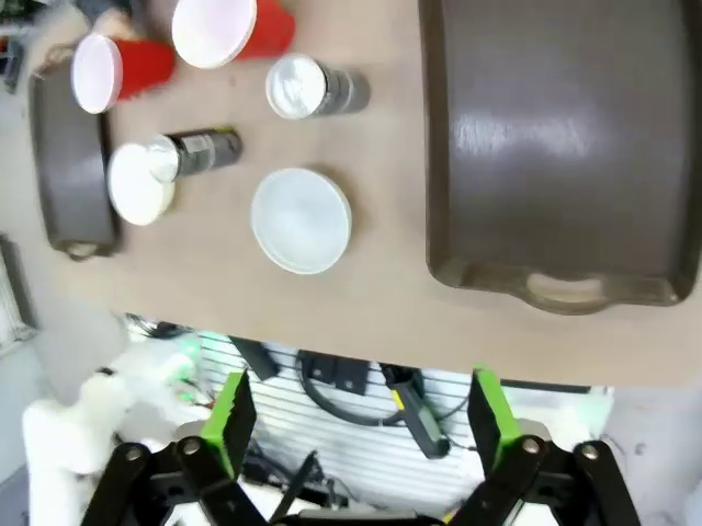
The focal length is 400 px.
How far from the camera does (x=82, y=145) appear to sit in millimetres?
558

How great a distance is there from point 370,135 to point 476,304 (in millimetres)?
210

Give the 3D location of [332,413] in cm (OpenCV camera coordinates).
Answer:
(-3.7, 27.7, 74.5)

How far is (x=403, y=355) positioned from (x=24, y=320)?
4.29 metres

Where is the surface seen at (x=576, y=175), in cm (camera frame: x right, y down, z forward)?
(21.1, -9.1, 32.6)

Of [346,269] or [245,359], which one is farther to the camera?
[245,359]

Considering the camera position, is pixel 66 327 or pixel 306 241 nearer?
pixel 306 241

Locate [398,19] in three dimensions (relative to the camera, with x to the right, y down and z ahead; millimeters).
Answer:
(46, -248, 334)

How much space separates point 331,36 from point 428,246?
240 millimetres

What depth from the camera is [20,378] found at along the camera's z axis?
290.9 cm

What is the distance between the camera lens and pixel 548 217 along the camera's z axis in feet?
1.15

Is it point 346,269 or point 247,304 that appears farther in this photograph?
point 247,304

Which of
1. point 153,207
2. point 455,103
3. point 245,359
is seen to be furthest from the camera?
point 245,359

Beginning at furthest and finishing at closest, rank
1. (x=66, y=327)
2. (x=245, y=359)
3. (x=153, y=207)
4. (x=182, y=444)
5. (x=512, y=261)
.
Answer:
(x=66, y=327), (x=245, y=359), (x=153, y=207), (x=512, y=261), (x=182, y=444)

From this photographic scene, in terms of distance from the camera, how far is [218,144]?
15.95 inches

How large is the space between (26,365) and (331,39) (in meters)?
4.40

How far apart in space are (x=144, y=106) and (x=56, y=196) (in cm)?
34.7

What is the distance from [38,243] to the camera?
7.921 feet

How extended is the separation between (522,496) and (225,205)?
47.7cm

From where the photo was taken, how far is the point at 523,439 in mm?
96

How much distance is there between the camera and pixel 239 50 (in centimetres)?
29.9

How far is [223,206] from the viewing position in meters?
0.49

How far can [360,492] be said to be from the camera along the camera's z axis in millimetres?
839
